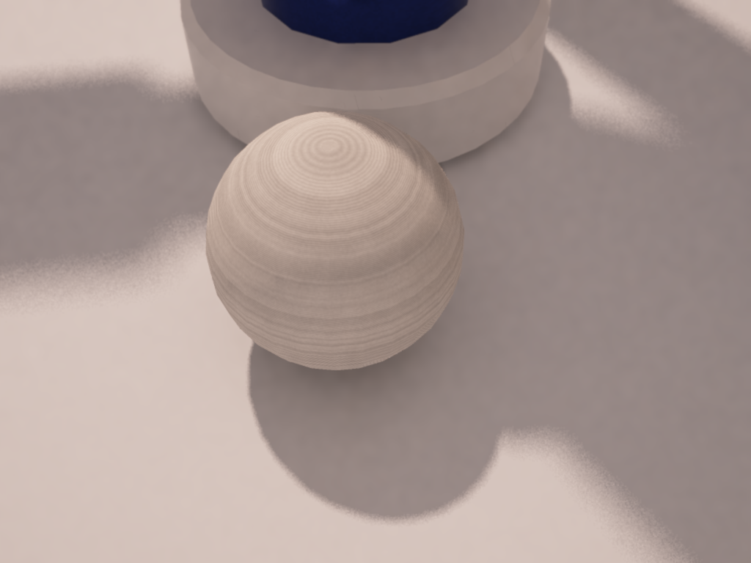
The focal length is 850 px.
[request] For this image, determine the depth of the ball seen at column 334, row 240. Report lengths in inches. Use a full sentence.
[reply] From the lens, the ball seen at column 334, row 240 is about 7.4 inches away.
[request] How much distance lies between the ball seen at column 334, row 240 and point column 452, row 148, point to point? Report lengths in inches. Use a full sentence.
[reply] Measured point to point, the ball seen at column 334, row 240 and point column 452, row 148 are 4.1 inches apart.
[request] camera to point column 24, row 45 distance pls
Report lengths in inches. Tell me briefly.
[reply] Point column 24, row 45 is at a depth of 13.0 inches.
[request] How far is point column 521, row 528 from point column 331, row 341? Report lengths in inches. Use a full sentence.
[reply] The distance from point column 521, row 528 to point column 331, row 341 is 2.6 inches.
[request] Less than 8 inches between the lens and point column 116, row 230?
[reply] no
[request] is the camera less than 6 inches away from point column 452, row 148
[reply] no
